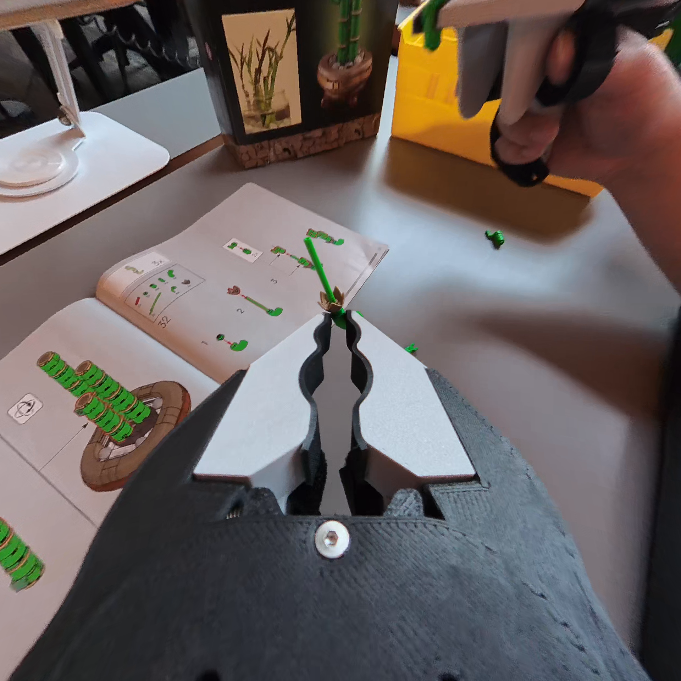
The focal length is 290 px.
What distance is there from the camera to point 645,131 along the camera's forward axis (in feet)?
0.578

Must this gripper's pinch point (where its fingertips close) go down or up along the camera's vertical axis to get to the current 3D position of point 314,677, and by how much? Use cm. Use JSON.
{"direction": "down", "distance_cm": 5.8}

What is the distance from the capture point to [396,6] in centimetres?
28.3

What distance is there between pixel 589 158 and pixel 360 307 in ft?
0.633

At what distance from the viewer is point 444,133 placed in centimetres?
35.4

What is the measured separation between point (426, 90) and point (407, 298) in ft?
0.854

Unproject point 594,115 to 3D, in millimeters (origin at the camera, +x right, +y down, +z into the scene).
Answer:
(156, -138, 176)

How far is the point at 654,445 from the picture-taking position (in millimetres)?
205

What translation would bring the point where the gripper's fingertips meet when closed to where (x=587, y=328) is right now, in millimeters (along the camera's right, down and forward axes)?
(219, 4, 100)

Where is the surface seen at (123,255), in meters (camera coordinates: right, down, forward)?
(-0.194, -0.077, 0.257)

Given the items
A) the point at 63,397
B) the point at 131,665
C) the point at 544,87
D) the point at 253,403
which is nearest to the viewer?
the point at 131,665

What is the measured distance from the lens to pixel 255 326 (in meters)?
0.225

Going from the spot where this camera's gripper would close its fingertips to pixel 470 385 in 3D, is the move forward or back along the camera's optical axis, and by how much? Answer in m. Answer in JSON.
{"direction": "forward", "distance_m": 0.066}

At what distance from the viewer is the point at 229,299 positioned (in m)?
0.236

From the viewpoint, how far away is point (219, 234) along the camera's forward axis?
0.276 metres

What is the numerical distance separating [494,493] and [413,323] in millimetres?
190

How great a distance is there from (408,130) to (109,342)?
0.407 m

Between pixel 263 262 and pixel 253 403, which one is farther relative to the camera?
pixel 263 262

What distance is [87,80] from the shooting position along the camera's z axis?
5.490ft

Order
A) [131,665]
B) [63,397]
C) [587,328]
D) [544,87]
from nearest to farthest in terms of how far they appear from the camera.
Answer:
[131,665], [544,87], [63,397], [587,328]

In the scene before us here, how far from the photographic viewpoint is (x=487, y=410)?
210 mm

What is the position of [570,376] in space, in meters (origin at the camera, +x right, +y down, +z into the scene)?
(0.184, 0.029, 0.228)

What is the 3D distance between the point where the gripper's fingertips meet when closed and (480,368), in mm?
138

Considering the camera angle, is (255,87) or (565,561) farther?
(255,87)

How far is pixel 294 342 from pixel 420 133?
38.8 cm

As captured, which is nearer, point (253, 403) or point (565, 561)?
point (565, 561)

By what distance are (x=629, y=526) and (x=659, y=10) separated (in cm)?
29.8
